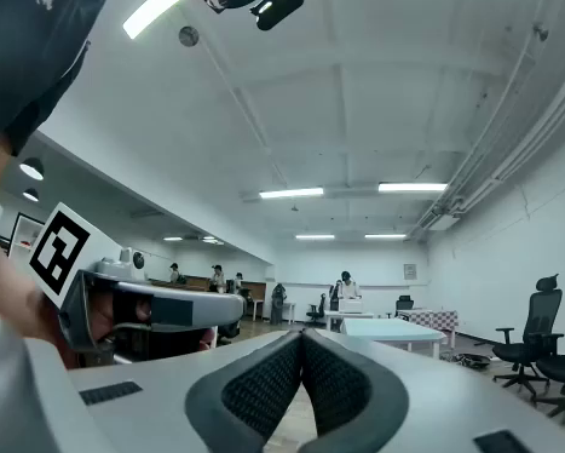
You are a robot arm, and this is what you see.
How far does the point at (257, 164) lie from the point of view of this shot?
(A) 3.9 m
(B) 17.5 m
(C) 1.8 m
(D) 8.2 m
A
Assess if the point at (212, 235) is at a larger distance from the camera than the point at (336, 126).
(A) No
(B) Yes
B
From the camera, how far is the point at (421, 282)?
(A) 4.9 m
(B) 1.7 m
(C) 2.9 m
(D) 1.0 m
A
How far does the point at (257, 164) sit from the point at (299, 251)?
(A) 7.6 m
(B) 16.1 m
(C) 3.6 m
C
